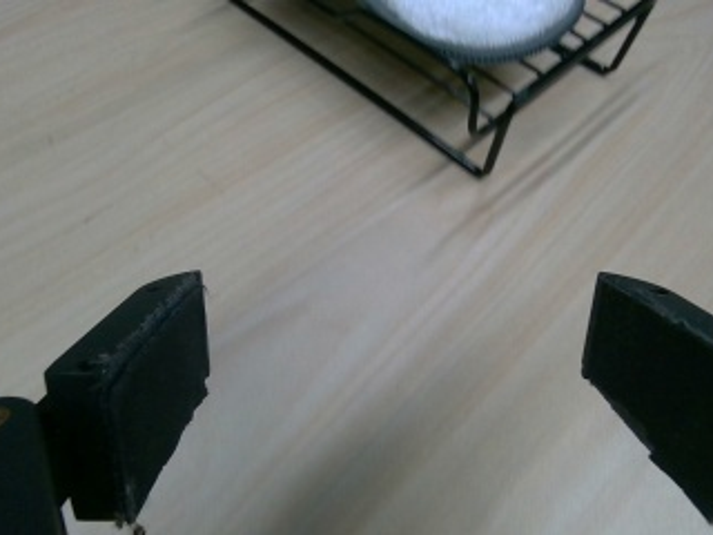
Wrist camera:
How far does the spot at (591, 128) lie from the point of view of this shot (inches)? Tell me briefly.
The camera is separated from the spot at (591, 128) by 9.1 in.
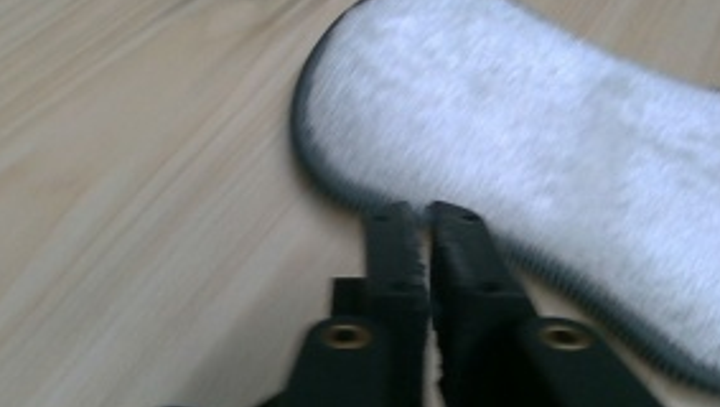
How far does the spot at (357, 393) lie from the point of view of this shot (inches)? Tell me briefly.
The camera is separated from the spot at (357, 393) by 2.4 in.
